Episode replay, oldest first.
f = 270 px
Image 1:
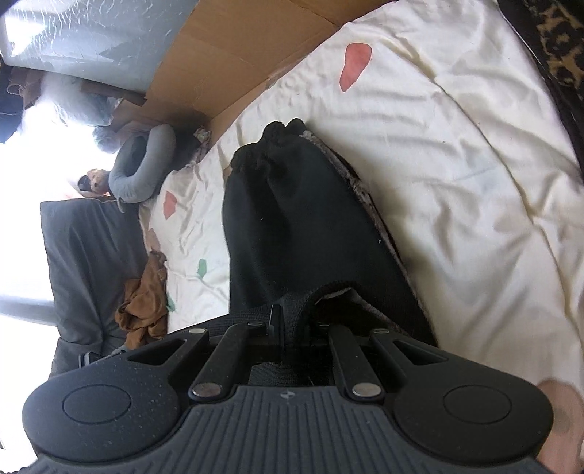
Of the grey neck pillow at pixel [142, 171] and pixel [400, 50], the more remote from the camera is the grey neck pillow at pixel [142, 171].
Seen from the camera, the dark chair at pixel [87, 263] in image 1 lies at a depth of 0.688 m.
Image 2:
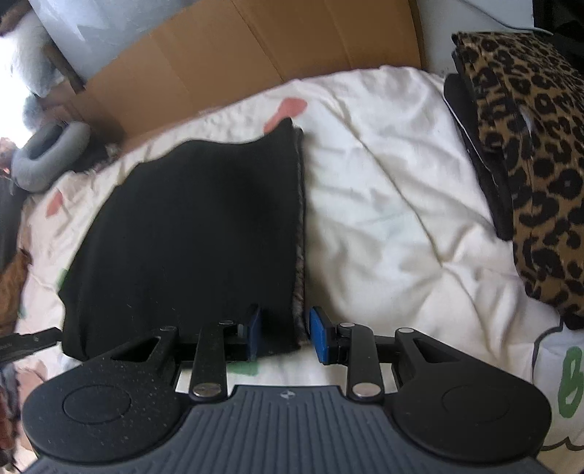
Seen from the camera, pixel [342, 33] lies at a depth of 0.263 m.
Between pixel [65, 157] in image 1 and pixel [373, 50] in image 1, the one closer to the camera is pixel [373, 50] in image 1.
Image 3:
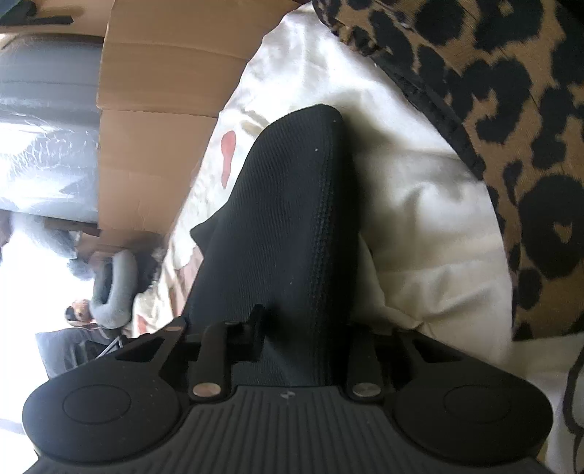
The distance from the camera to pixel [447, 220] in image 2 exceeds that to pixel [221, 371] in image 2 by 0.103 m.
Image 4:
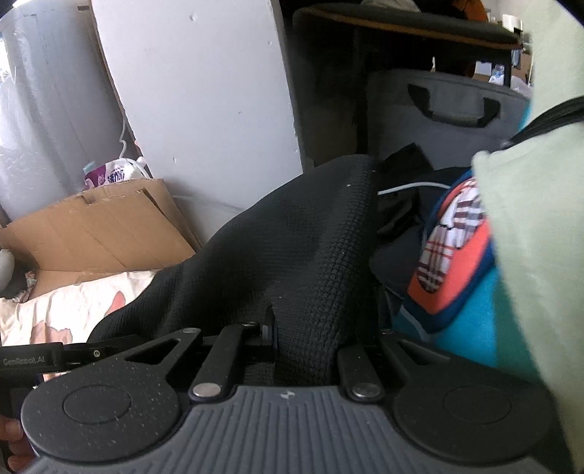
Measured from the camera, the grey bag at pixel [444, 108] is 0.393 m away.
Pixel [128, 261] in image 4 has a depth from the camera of 0.489 m.
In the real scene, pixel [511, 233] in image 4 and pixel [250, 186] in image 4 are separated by 0.357 m, point to point.
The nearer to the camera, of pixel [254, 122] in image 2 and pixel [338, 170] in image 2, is pixel [338, 170] in image 2.
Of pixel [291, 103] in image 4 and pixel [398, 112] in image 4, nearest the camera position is pixel [291, 103] in image 4.
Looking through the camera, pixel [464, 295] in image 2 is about 0.131 m away.
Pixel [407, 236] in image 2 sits 0.173 m from the camera.
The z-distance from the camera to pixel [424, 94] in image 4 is 0.399 m.
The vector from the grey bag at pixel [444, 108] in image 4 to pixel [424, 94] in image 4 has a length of 0.048 m.
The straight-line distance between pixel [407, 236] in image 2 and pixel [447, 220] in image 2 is 0.033 m.
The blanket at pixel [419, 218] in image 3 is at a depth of 0.101 m.
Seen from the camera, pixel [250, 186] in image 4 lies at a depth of 0.387 m.
